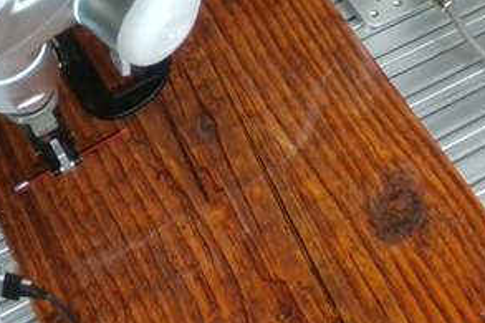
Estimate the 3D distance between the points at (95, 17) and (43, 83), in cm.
13.7
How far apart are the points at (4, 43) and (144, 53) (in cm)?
13.3
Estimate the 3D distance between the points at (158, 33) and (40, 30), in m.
0.143
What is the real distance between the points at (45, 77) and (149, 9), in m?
0.184
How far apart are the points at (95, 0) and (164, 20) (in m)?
0.069
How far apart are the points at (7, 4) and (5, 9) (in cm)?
0.5
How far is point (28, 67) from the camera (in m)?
0.771
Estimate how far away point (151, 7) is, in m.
0.688
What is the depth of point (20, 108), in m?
0.821
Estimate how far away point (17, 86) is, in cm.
78.8
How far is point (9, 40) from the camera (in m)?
0.717
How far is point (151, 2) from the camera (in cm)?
68.7
